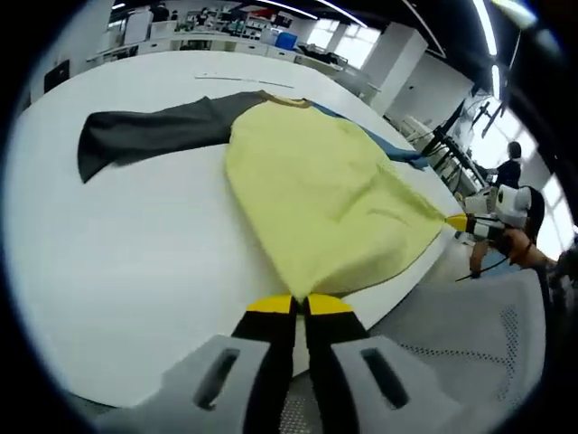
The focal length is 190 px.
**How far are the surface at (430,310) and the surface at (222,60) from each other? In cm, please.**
I get 91.0 cm.

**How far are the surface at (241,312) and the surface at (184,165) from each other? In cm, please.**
I get 16.0 cm.

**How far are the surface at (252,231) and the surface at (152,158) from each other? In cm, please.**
I get 14.9 cm.

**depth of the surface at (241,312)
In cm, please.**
Estimated at 12.0 cm.

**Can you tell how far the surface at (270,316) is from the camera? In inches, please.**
Close to 3.4 in.

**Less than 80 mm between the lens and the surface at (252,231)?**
no

